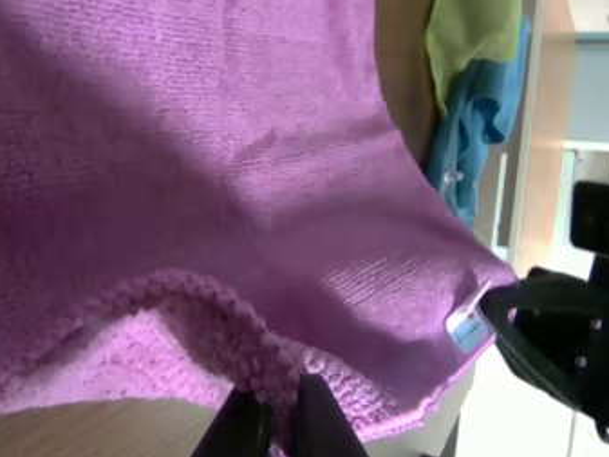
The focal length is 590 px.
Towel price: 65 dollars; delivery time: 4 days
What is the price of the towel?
65 dollars
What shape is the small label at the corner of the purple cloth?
Roughly rectangular
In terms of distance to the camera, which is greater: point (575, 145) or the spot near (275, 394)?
Point (575, 145)
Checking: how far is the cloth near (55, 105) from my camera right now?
Approximately 14.3 cm
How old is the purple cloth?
I can't tell its age from the photo.
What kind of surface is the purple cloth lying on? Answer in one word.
Table
